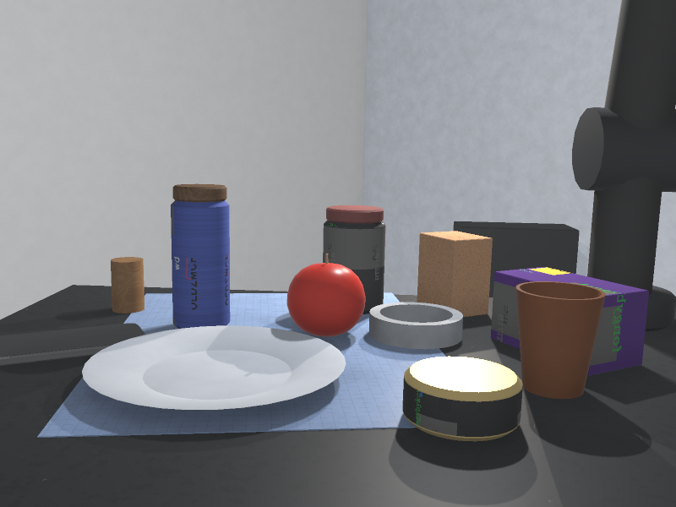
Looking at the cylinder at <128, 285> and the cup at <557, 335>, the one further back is the cylinder.
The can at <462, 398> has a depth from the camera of 0.451 m.
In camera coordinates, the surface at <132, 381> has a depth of 0.536 m.
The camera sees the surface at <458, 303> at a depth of 0.783 m.
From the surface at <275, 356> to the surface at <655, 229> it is 0.455 m.
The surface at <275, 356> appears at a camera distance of 0.617 m.
